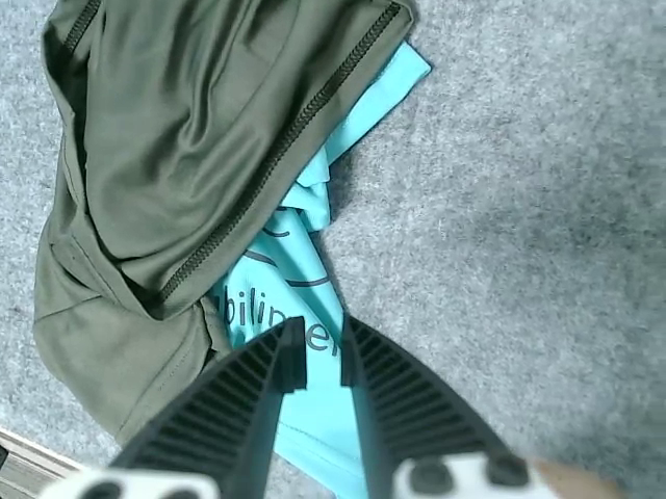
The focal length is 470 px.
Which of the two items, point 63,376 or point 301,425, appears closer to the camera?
point 301,425

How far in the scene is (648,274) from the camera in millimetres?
207

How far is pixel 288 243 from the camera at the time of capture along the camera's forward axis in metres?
0.235

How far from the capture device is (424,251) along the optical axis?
0.762 ft

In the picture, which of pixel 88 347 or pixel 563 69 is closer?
pixel 563 69

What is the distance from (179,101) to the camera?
21.6cm

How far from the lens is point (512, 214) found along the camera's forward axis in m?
0.222

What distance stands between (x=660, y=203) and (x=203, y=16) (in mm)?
221

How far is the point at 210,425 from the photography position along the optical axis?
92 mm

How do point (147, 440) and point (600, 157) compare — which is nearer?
point (147, 440)

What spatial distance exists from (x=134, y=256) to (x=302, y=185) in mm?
86

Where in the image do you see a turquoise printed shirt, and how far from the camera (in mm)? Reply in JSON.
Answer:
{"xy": [313, 301], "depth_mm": 236}

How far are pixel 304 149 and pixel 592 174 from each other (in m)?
0.131

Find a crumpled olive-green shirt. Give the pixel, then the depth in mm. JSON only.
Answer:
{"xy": [178, 156], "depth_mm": 222}

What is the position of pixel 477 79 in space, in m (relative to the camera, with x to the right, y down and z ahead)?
(0.070, -0.082, 0.225)

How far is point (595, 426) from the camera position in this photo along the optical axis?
21.0cm

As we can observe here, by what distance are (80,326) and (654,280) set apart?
0.282 metres

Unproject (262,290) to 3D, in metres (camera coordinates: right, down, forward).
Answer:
(-0.034, 0.019, 0.229)

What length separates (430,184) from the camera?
23.1cm
